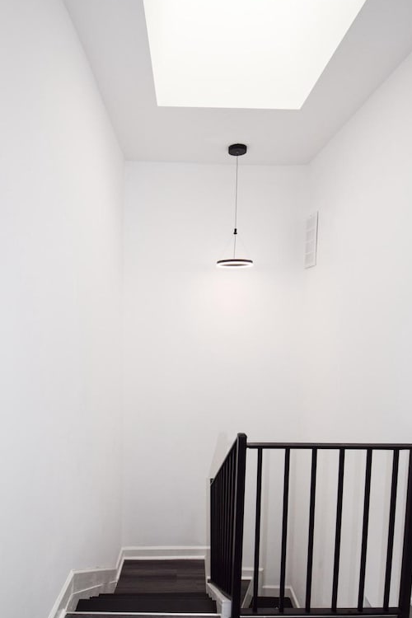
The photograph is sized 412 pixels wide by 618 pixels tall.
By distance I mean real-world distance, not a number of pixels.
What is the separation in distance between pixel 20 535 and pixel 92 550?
1.64 m

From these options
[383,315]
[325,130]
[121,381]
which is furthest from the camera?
[121,381]

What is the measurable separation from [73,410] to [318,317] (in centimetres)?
247

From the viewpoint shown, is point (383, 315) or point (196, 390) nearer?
point (383, 315)

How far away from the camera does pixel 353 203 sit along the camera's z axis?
10.6 ft

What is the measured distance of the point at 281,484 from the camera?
4.50m

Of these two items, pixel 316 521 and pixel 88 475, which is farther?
pixel 316 521

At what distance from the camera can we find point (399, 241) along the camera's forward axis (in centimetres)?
253

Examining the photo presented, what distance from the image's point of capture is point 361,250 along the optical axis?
3.06 metres

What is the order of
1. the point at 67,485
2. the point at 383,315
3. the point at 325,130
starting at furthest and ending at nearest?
1. the point at 325,130
2. the point at 383,315
3. the point at 67,485

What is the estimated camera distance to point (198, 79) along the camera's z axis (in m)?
3.08

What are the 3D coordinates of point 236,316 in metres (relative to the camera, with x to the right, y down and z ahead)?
(0.32, 0.08, 4.46)

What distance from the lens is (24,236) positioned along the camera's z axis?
163cm

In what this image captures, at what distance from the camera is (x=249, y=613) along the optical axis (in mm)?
2128

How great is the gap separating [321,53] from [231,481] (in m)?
2.62

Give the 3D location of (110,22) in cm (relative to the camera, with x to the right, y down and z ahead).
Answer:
(-49, -147, 224)

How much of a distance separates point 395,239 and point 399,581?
198cm

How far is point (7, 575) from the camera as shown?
148 cm

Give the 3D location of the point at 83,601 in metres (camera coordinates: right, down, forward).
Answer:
(-0.77, 1.84, 2.54)

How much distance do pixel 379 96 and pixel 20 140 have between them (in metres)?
2.35

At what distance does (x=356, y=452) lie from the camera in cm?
300

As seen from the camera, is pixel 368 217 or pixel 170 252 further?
pixel 170 252

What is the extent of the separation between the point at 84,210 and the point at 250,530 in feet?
12.1
